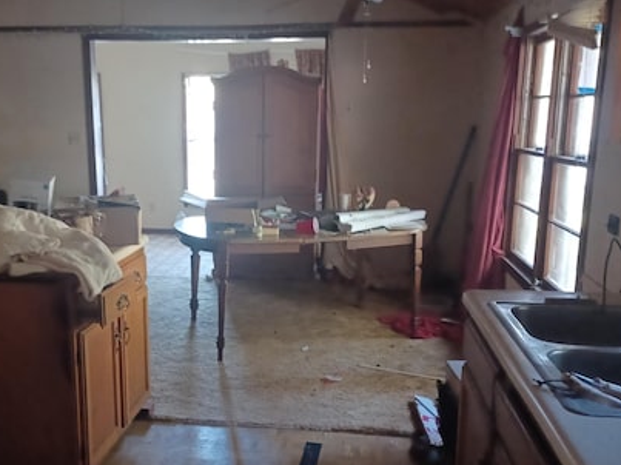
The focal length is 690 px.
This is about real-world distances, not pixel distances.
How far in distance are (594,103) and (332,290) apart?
2.84 meters

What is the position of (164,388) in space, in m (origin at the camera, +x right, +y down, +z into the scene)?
(-0.76, 0.82, 3.53)

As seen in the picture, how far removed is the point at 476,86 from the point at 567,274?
2484 mm

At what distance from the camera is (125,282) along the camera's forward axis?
9.02 feet

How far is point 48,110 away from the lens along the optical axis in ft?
19.0

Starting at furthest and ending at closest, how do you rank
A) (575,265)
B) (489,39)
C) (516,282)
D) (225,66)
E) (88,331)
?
(225,66), (489,39), (516,282), (575,265), (88,331)

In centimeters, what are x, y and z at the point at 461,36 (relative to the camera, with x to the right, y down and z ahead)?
(117, -154, 566)

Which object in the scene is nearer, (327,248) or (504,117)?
(504,117)

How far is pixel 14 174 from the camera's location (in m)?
5.92

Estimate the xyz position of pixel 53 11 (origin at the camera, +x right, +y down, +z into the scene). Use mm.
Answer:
(-2127, -1826, 5670)

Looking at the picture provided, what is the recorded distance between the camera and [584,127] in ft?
11.5

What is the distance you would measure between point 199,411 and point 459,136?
3.48m

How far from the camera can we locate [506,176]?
15.2 ft

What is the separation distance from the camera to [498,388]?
1635 millimetres

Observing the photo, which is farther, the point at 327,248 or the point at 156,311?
the point at 327,248

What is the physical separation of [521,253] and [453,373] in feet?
6.25

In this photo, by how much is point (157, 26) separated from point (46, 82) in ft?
3.47

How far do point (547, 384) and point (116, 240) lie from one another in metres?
2.09

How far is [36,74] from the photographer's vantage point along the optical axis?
18.9 ft

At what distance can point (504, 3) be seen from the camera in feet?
16.1

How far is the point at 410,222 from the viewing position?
456 centimetres

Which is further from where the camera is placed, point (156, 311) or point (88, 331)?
point (156, 311)

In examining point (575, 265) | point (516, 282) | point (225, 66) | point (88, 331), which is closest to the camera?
point (88, 331)
